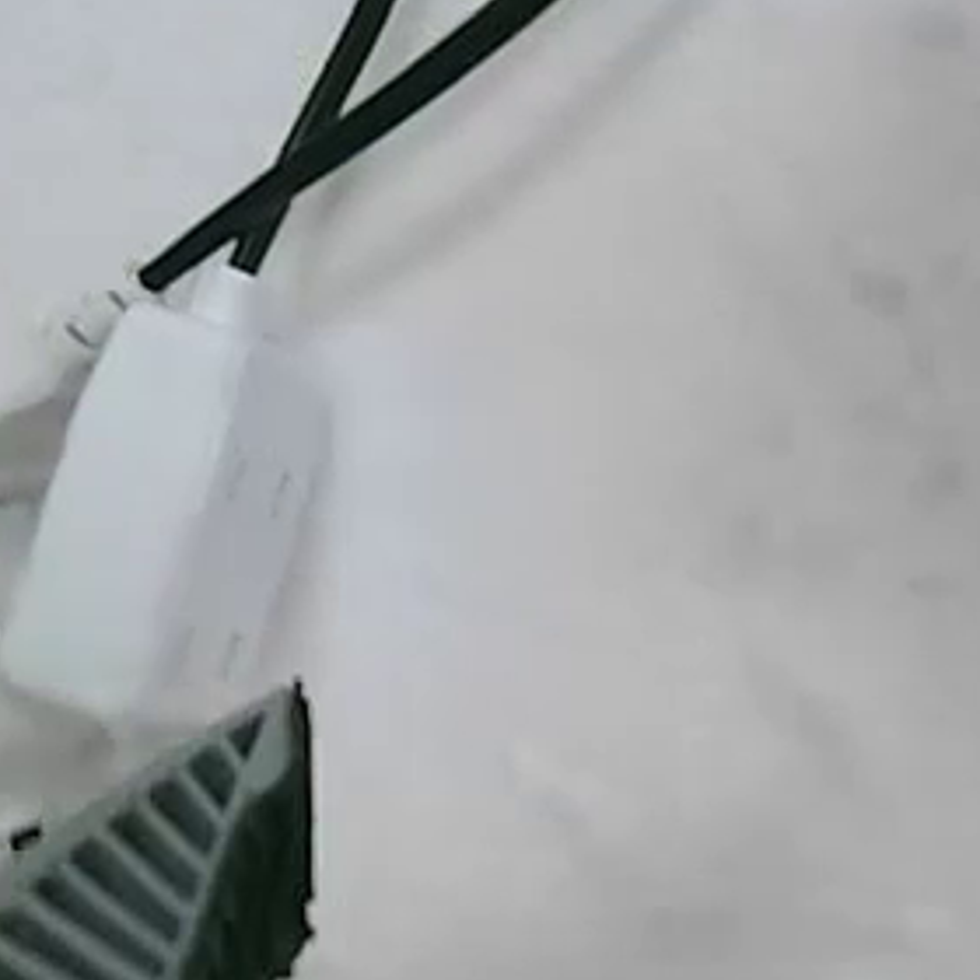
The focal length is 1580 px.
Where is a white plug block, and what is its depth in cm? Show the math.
Position in the image: (159, 565)
Opposite edges: (104, 727), (254, 287)
Apparent span = sqrt((254 - 104)^2 + (727 - 287)^2) = 465 px
Actual span ≈ 6.1 cm
Depth = focal length * actual span / apparent span = 1580 * 6.1 / 465 = 20.7 cm
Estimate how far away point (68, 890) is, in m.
0.10
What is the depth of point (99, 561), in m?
0.20
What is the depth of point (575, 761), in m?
0.20
